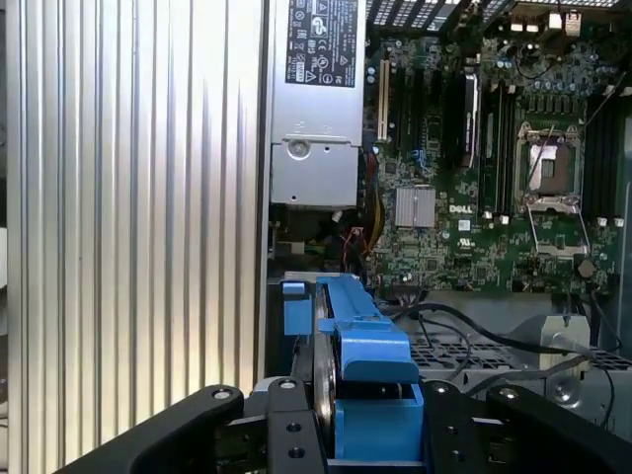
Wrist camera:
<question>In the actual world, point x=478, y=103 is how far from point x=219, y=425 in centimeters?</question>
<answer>36.9</answer>
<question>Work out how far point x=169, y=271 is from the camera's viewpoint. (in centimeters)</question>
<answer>45.0</answer>
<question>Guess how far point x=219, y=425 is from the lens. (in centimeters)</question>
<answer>9.0</answer>
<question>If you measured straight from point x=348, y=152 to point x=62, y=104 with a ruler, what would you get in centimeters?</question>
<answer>36.1</answer>
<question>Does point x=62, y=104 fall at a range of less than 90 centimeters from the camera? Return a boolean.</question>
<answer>True</answer>
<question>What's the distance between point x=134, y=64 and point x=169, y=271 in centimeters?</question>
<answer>23.9</answer>
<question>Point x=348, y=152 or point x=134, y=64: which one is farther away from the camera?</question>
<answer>point x=134, y=64</answer>
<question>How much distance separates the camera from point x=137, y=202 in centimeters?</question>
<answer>44.5</answer>
